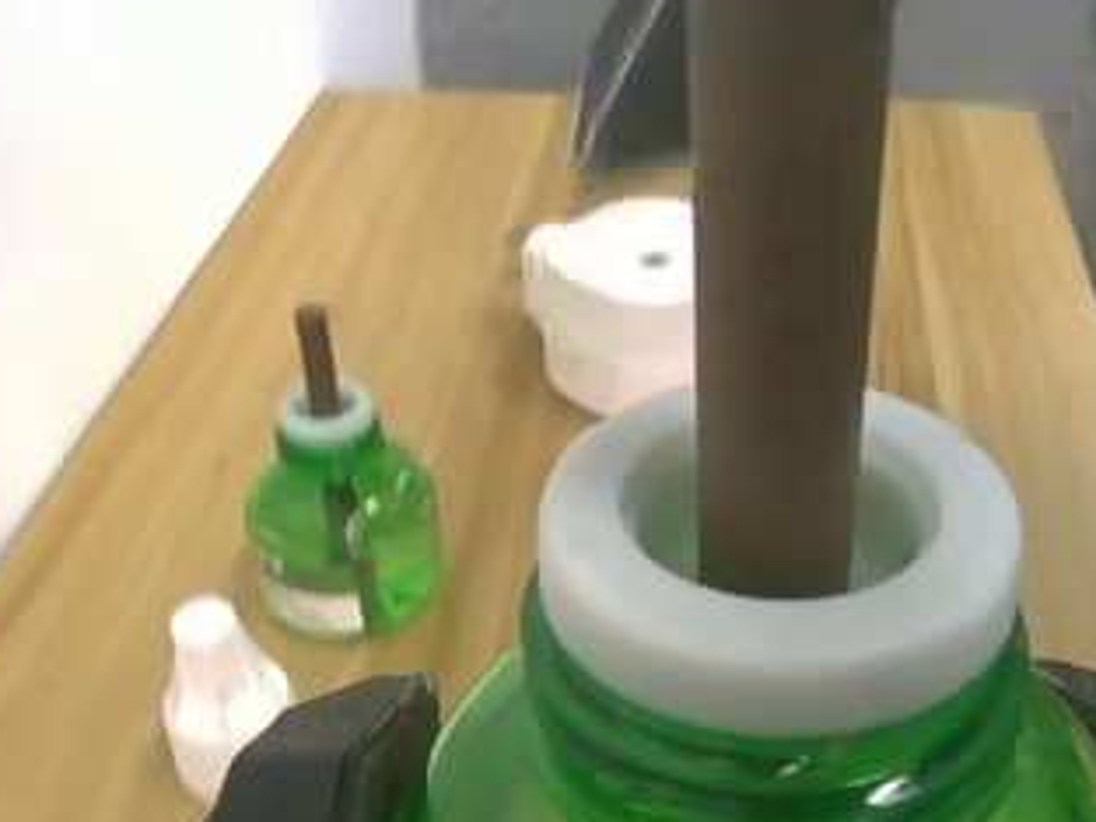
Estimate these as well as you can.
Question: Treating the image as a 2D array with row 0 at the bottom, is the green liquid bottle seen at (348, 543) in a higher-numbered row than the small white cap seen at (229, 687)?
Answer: yes

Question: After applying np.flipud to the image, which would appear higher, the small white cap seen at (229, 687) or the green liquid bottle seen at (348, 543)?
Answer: the small white cap

